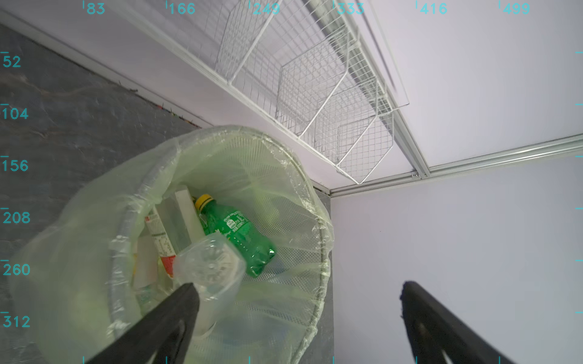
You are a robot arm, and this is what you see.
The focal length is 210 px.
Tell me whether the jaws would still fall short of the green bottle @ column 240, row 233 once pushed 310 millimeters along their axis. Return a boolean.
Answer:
false
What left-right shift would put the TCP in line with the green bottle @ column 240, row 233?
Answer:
The arm's lateral step to align the jaws with the green bottle @ column 240, row 233 is 88 millimeters left.
